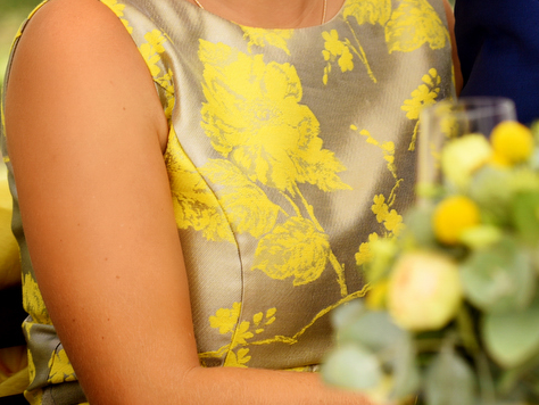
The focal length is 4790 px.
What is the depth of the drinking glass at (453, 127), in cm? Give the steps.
Edge pixels: (417, 178), (513, 102)
True span: about 6.9 cm
Apparent span = sqrt((513 - 417)^2 + (178 - 102)^2) = 122 px
Distance from the camera = focal length * true span / apparent span = 4790 * 6.9 / 122 = 270.9 cm
